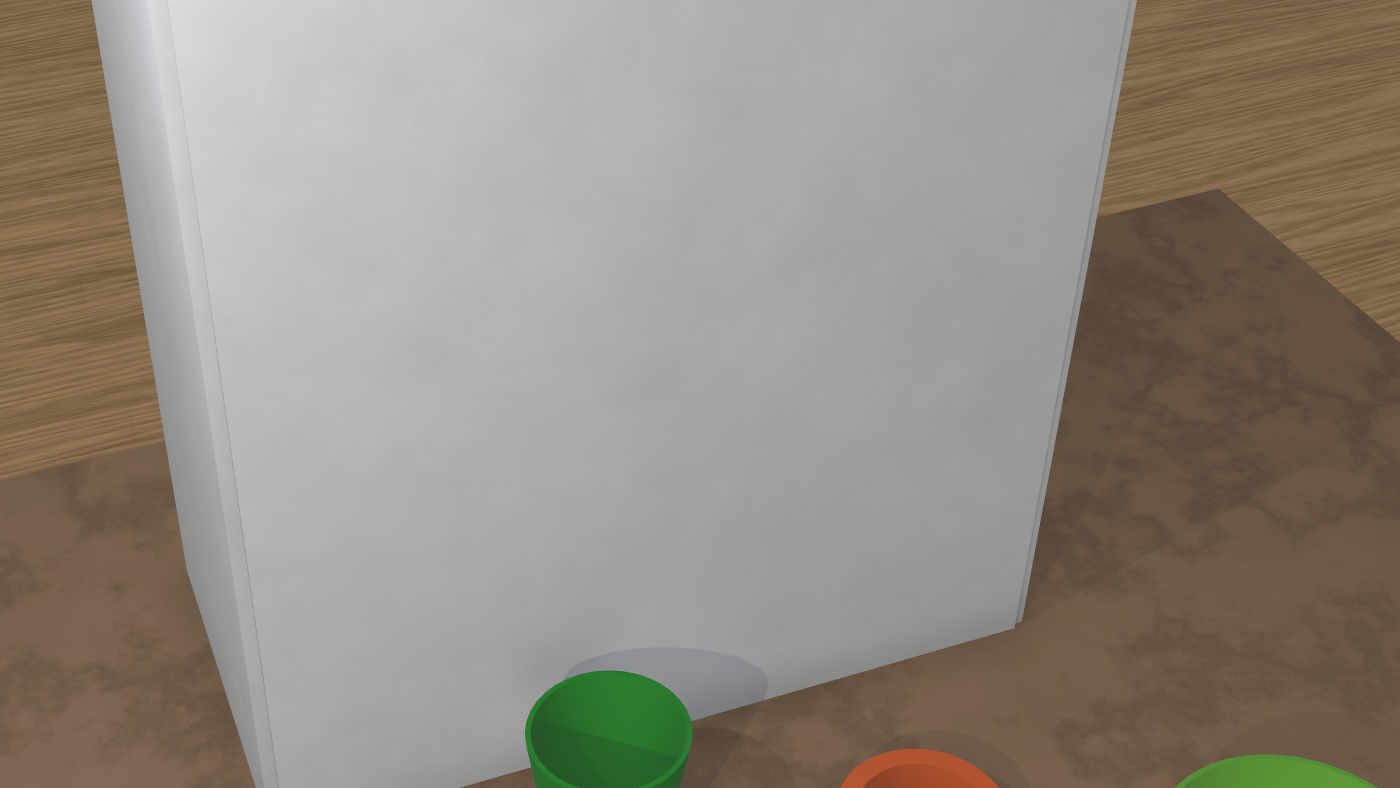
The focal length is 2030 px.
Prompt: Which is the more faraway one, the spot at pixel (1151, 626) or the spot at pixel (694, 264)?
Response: The spot at pixel (1151, 626)

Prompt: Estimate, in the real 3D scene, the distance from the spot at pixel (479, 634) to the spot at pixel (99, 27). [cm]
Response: 37.4 cm

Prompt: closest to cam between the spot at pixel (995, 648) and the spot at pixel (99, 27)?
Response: The spot at pixel (99, 27)

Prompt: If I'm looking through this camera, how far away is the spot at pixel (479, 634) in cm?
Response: 109.6 cm

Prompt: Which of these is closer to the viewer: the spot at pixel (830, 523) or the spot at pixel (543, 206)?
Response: The spot at pixel (543, 206)

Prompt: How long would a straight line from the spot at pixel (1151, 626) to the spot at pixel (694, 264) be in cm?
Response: 45.8 cm

